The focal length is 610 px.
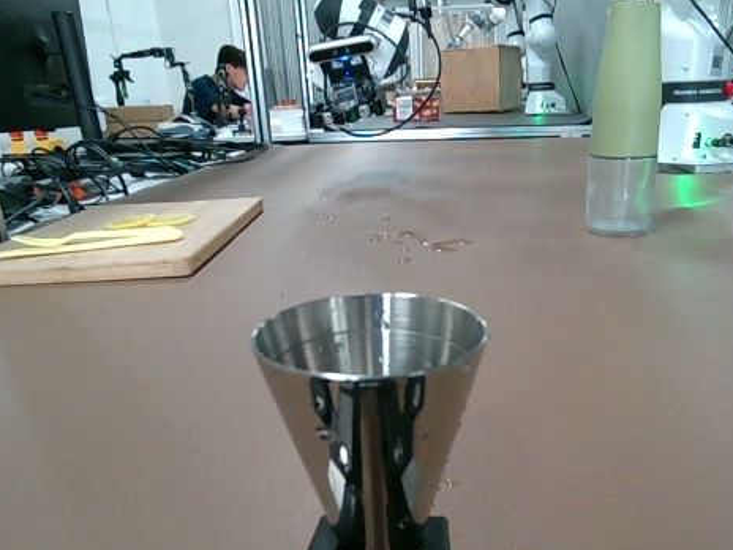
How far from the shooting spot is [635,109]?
60.9 centimetres

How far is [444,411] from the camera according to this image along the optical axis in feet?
0.369

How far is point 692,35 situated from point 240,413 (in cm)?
105.9

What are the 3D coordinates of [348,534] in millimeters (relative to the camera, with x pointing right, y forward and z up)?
(-4, 125, -54)

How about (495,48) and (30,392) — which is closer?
(30,392)

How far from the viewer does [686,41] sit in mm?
1037

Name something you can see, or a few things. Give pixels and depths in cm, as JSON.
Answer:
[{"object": "steel jigger", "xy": [370, 384], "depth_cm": 10.4}]

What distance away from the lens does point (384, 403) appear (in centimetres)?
10.6

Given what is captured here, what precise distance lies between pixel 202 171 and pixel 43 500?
3.923 ft

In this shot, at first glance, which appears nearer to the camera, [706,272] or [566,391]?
[566,391]

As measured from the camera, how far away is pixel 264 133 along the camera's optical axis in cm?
189.7

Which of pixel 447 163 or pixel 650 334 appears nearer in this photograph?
pixel 650 334

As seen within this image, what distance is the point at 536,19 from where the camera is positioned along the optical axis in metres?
2.980

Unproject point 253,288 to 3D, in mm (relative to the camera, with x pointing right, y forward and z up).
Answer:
(-97, 545, -13)

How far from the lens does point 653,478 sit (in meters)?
0.247

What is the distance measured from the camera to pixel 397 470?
0.113 m

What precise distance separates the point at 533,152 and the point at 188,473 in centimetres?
132.2

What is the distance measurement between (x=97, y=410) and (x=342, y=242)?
0.381m
